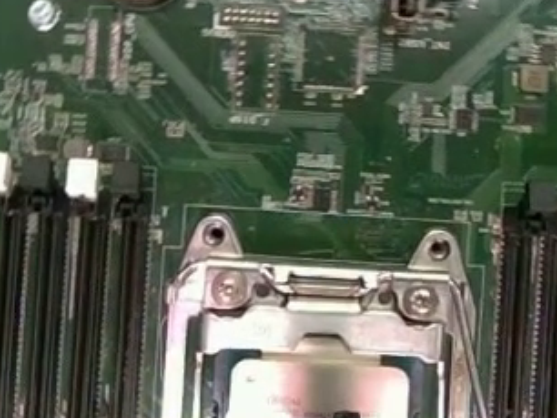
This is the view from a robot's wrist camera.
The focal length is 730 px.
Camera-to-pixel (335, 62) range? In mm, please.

179

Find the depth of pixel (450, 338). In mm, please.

180

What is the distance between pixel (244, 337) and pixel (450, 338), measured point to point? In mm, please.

51

